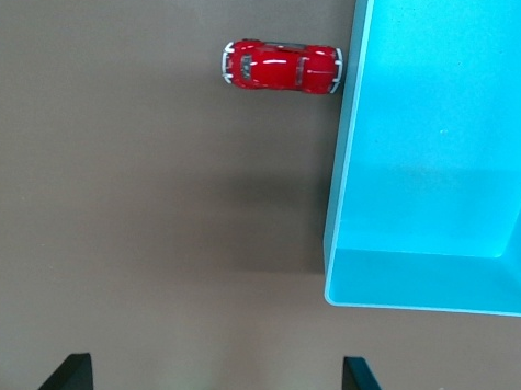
Query: Is the blue box located at (444, 134) right of the gripper or left of it?
Result: It's right for the blue box located at (444, 134).
Query: How far laterally do the gripper fingers have to travel to be aligned with the red beetle toy located at (282, 66)? A rough figure will do.
Result: I'd say 4 centimeters right.
Query: Tool tip moves 20 centimeters along its heading. Still short of the blue box located at (444, 134) afterwards?
Result: yep
Query: How far is it, along the gripper's heading, from the fingertips to the red beetle toy located at (282, 66)? A rough figure will do.
Result: 25 centimeters ahead.
